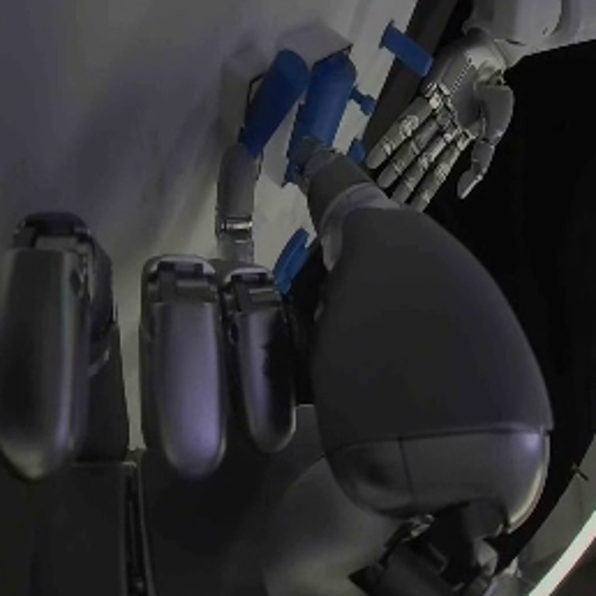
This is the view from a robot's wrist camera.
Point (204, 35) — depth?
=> approx. 8.9 cm
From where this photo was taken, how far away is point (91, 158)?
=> approx. 8.1 cm
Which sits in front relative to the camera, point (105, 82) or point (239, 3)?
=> point (105, 82)
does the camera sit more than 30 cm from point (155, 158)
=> no
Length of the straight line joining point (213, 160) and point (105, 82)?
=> approx. 7.3 cm
